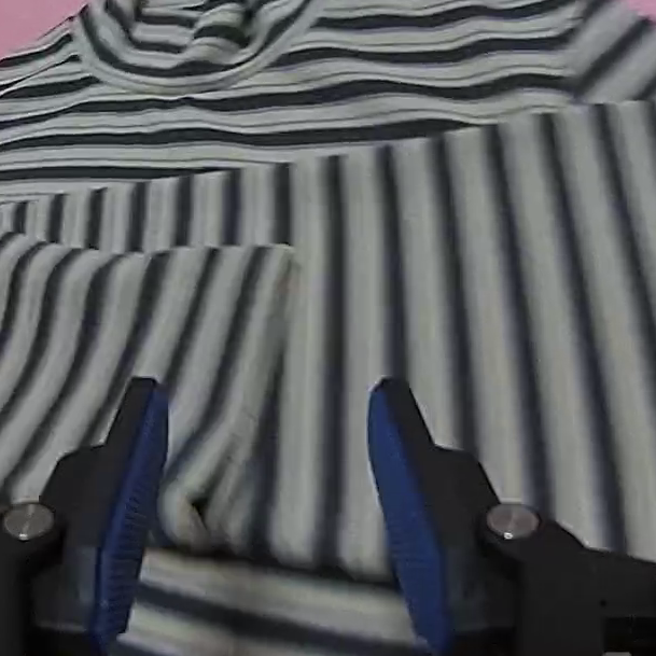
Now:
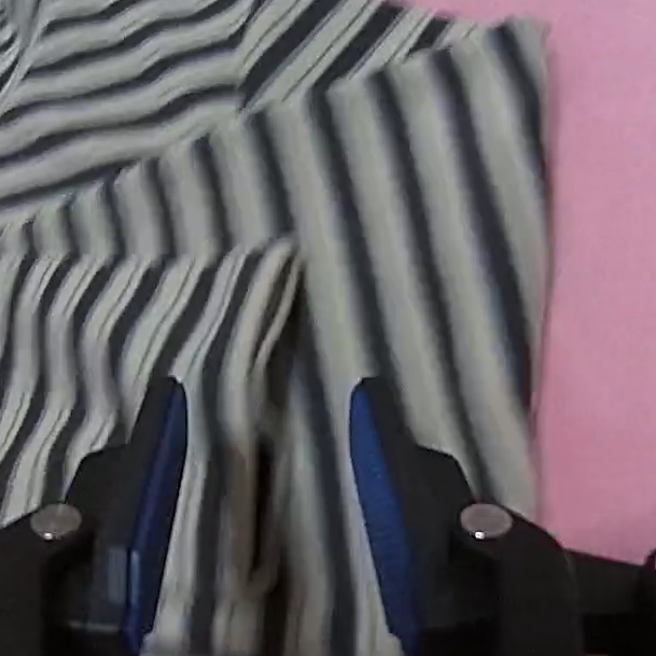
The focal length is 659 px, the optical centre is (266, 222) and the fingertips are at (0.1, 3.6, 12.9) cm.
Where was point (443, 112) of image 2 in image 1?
out of view
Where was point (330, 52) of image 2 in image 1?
[650, 72]
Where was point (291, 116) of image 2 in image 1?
[631, 115]
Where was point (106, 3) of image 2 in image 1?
out of view
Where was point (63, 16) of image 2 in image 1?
out of view
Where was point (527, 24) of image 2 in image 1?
out of view
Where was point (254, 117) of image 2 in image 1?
[595, 109]
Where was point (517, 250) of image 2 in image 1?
out of view
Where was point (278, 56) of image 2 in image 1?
[606, 63]
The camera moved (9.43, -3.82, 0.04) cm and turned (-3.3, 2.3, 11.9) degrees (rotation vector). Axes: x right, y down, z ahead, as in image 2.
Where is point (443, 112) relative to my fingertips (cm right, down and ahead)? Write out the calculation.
Match in image 1: out of view, so can't triangulate
Depth by eye ≈ 17.7 cm
Right of the camera ≈ 4.9 cm
Down from the camera ≈ -3.1 cm
Offset = (right, down, depth) - fingertips = (4.9, -3.1, 17.7) - (0.1, 3.6, 12.9) = (4.8, -6.7, 4.8) cm
Between the fingers? no
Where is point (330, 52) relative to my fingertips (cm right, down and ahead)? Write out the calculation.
Match in image 1: (650, 72)
Lens distortion: too large to triangulate
Depth by eye ≈ 20.4 cm
Right of the camera = (x - centre x) · depth / focal length = (330 - 266) · 20.4 / 659 = 2.0 cm
Down from the camera = (y - centre y) · depth / focal length = (52 - 222) · 20.4 / 659 = -5.3 cm
Offset = (right, down, depth) - fingertips = (2.0, -5.3, 20.4) - (0.1, 3.6, 12.9) = (1.9, -8.9, 7.5) cm
Between the fingers? no
